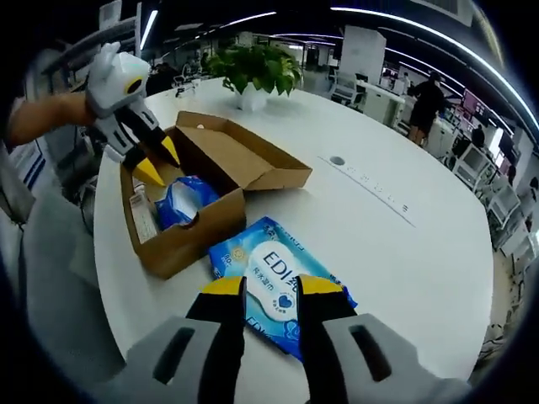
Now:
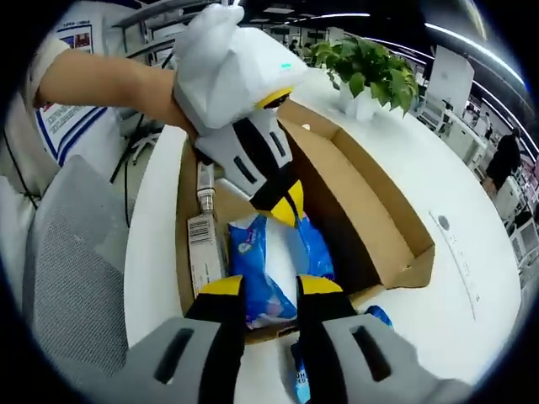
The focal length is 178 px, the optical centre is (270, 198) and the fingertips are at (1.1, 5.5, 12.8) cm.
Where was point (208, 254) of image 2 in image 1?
[143, 210]
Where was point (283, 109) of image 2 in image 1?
[181, 120]
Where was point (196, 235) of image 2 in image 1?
[135, 203]
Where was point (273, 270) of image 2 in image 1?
[178, 206]
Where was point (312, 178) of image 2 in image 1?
[198, 153]
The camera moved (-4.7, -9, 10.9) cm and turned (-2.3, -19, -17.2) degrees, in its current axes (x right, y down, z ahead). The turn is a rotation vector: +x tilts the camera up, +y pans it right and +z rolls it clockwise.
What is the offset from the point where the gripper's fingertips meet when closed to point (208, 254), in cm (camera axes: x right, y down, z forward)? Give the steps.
In image 1: (143, 210)
Lens distortion: too large to triangulate
Estimated depth ≈ 15.2 cm
Right of the camera ≈ -5.7 cm
Down from the camera ≈ 5.2 cm
Offset = (right, down, depth) - fingertips = (-5.7, 5.2, 15.2) - (1.1, 5.5, 12.8) = (-6.8, -0.3, 2.4) cm
Between the fingers? no
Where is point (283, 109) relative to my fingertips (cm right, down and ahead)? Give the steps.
In image 1: (181, 120)
Lens distortion: too large to triangulate
Estimated depth ≈ 28.3 cm
Right of the camera ≈ 2.3 cm
Down from the camera ≈ -15.6 cm
Offset = (right, down, depth) - fingertips = (2.3, -15.6, 28.3) - (1.1, 5.5, 12.8) = (1.2, -21.1, 15.5) cm
Between the fingers? no
